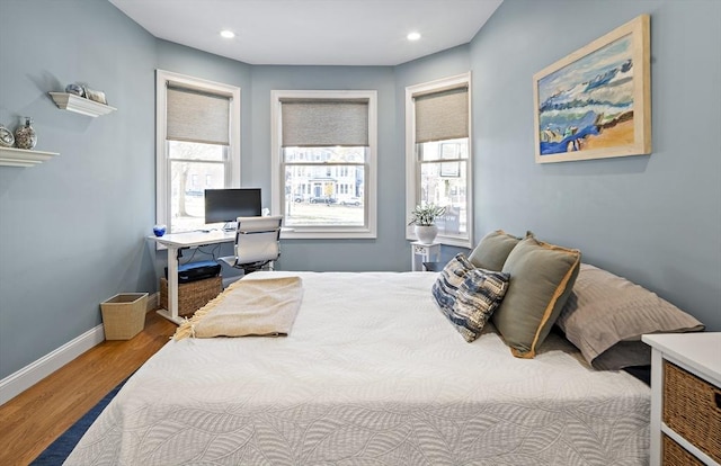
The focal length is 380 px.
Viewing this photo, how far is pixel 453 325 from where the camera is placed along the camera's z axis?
1.71 m

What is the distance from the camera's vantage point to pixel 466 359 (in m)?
1.39

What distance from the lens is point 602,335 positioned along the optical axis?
1.32 m

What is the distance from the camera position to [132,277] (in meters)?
3.58

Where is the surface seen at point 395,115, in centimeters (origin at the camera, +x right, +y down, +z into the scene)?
(42, -140, 450)

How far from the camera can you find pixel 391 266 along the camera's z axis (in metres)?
4.62

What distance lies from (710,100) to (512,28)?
193 centimetres

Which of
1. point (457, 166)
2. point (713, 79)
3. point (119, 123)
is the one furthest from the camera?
point (457, 166)

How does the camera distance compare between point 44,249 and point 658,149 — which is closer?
point 658,149

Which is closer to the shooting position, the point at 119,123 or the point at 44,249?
the point at 44,249

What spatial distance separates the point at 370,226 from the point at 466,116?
166cm

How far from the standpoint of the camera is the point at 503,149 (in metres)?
3.15

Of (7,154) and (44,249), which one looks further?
(44,249)

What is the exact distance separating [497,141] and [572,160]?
118 cm

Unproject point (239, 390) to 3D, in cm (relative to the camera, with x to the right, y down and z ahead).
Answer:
(-38, 50, 119)

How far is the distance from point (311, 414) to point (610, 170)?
70.3 inches

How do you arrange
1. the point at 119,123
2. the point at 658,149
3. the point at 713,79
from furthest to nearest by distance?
1. the point at 119,123
2. the point at 658,149
3. the point at 713,79

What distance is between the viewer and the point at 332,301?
211 cm

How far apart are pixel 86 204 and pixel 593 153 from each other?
348 centimetres

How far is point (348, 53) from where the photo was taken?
4.18 meters

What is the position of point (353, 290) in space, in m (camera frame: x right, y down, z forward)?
(-0.04, 0.35, 2.29)

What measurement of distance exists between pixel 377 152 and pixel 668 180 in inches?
129

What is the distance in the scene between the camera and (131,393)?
1.19 meters
